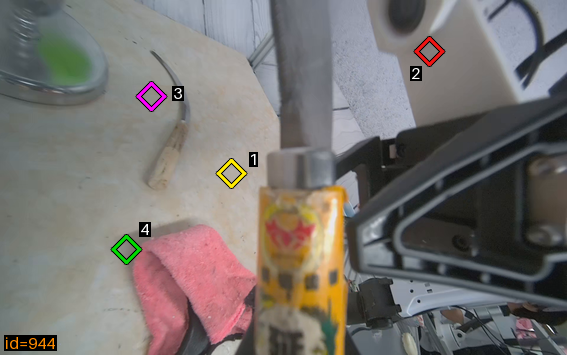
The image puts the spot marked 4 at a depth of 23 cm.
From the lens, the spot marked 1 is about 41 cm away.
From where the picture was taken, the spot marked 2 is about 10 cm away.
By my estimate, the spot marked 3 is 33 cm from the camera.
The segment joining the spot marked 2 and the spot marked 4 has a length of 31 cm.
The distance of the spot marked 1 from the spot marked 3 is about 18 cm.
